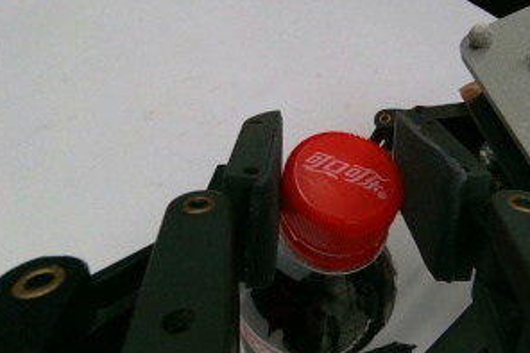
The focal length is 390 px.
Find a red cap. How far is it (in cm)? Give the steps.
Position in the image: (341, 178)
Endpoints: (341, 133), (341, 271)
Apparent size = 271 - 133 = 138 px
True size ~ 3.6 cm
Depth = focal length * true size / apparent size = 390 * 3.6 / 138 = 10.2 cm
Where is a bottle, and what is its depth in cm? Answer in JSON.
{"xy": [317, 314], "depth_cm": 12.4}
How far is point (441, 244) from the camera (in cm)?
8.1
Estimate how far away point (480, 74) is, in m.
0.100
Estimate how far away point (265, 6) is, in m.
0.413
